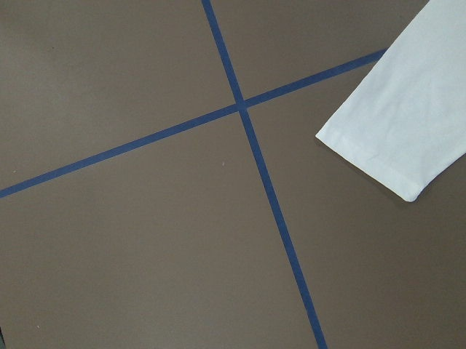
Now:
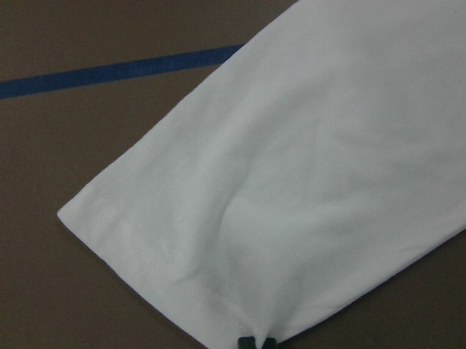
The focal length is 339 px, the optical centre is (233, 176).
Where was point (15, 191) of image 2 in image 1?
[296, 128]
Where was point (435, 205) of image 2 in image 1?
out of view
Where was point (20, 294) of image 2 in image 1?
[306, 168]
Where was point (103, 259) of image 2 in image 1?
[337, 152]
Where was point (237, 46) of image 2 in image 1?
[387, 48]
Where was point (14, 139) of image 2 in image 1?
[291, 106]
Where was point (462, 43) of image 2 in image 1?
out of view
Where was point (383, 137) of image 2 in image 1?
[464, 86]
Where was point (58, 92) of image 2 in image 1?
[305, 82]
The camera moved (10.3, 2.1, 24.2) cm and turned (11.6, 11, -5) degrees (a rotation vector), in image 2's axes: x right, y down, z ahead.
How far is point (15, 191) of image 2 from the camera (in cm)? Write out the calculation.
Match in image 1: (296, 128)
Lens distortion: small
Without the rotation = (296, 128) rotated by (-11.6, -11, 5) degrees = (231, 200)
Parallax in x = 231 - 15 = 216 px
Pixels from centre = 231 - 233 = -2 px
Depth = (focal length * move right - pixels from centre * move ahead) / parallax = (339 * 10.3 - (-2) * 24.2) / 216 = (3491.7 - (-48.4)) / 216 = 3540.1 / 216 = 16.4 cm
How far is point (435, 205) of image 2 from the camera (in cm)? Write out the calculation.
Match in image 1: out of view, so can't triangulate
Depth: about 17.2 cm
